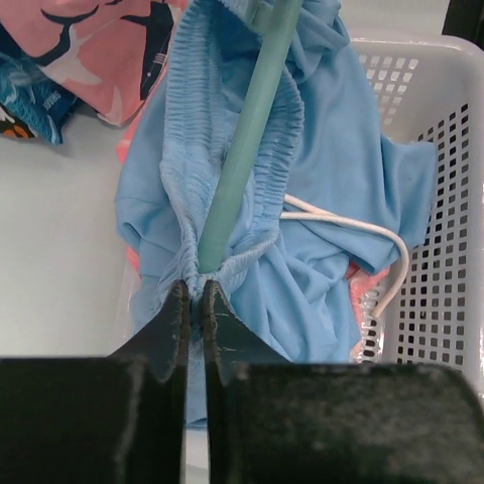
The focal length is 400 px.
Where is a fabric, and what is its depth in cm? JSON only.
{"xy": [324, 146], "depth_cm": 33.2}
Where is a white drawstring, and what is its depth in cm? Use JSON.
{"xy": [311, 212], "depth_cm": 33.2}
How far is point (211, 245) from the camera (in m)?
0.158
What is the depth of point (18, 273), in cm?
44.1
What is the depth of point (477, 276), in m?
0.275
